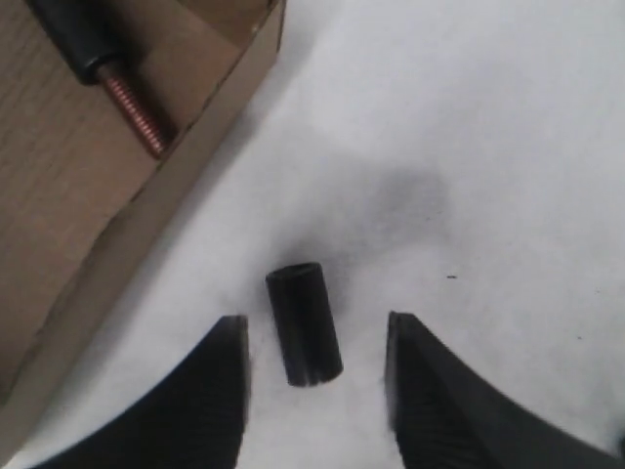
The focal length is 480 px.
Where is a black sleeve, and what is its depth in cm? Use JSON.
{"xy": [304, 324], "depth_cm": 14.2}
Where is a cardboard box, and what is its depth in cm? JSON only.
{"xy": [88, 195], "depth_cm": 14.8}
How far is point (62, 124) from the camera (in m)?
0.15
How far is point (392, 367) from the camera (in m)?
0.11
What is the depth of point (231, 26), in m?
0.15
